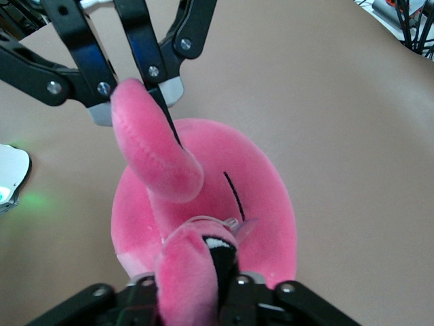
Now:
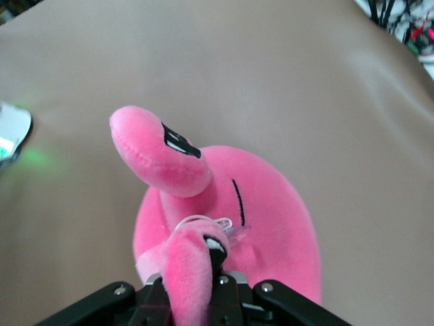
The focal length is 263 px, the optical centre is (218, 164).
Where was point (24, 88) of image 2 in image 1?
[21, 123]
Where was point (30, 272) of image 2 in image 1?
out of view
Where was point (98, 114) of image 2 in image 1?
[106, 152]
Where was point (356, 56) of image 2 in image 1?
[392, 84]
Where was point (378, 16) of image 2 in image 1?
[412, 42]
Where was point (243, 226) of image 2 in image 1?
moved
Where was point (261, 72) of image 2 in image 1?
[287, 103]
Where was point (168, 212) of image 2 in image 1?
moved
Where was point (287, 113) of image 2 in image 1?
[323, 149]
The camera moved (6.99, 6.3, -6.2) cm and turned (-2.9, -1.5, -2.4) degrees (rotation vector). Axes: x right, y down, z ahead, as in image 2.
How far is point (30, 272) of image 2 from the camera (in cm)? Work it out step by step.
Same point in image 1: out of view, so can't triangulate
Depth ≈ 59.4 cm
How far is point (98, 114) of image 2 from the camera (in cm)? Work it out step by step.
Same point in image 1: (106, 152)
Lens distortion: small
Without the rotation = (106, 152) rotated by (2.9, 1.5, 2.4) degrees = (114, 134)
Shift in y = 134 - 114 = 20 px
Pixels from centre = 134 - 164 = -30 px
Depth = (focal length · move down - pixels from centre · move ahead) / shift = (263 · 6.3 - (-30) · (-6.2)) / 20 = (1656.9 - 186) / 20 = 1470.9 / 20 = 73.5 cm
